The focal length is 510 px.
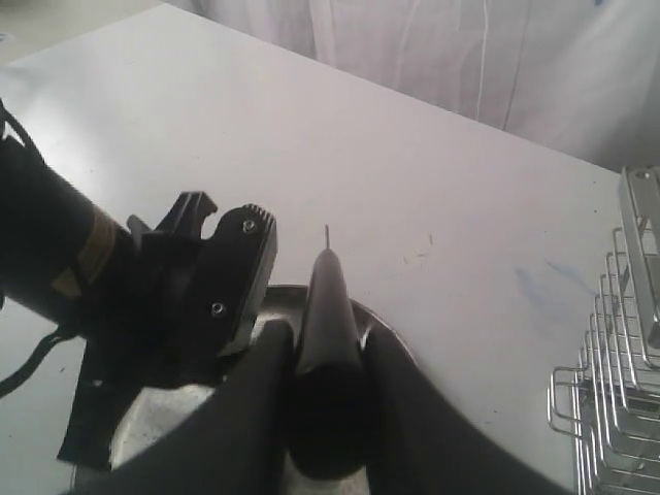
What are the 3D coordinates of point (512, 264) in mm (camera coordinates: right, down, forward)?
(172, 34, 480)

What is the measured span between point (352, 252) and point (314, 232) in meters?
0.052

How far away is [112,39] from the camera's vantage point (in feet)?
3.484

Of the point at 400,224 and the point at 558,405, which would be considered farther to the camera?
the point at 400,224

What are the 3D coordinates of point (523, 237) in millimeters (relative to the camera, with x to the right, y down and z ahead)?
(192, 9, 504)

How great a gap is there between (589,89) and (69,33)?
1050 millimetres

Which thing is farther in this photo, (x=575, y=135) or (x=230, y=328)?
(x=575, y=135)

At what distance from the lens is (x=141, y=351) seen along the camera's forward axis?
242 millimetres

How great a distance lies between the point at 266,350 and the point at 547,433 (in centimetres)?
33.2

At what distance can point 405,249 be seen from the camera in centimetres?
51.1

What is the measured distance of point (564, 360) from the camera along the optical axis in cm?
40.2

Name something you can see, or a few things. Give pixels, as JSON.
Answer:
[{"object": "holder", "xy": [619, 392]}]

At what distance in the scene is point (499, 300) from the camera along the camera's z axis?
17.77 inches

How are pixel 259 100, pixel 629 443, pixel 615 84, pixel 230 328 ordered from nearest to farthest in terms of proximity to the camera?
1. pixel 230 328
2. pixel 629 443
3. pixel 615 84
4. pixel 259 100

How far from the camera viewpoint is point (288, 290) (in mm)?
466

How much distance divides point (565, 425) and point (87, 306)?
324mm

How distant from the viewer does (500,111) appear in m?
0.723

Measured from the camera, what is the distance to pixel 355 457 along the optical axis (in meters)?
0.099
